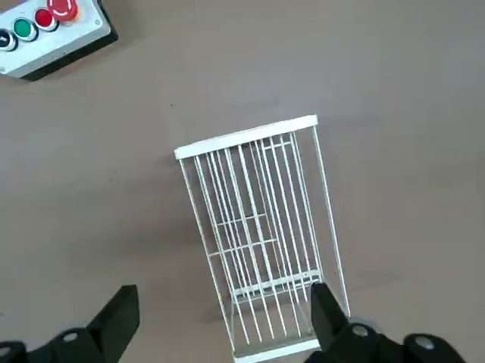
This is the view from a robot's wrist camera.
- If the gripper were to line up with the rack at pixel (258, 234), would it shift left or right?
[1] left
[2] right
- [2] right
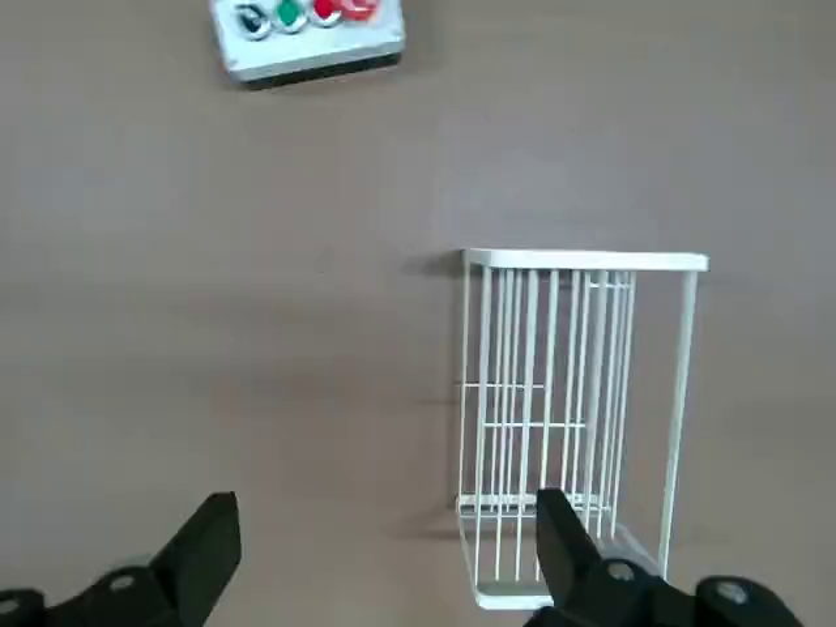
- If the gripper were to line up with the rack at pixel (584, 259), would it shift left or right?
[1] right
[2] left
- [1] right
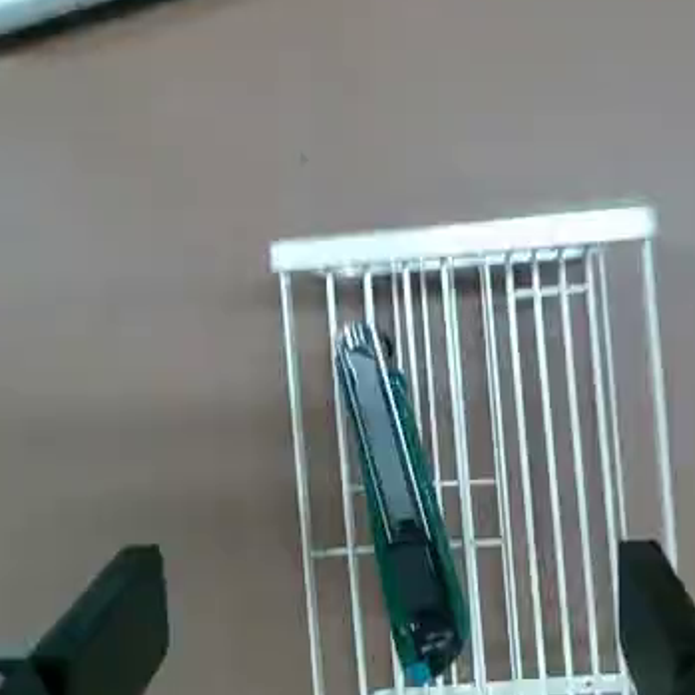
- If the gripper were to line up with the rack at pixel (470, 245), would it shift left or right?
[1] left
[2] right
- [2] right
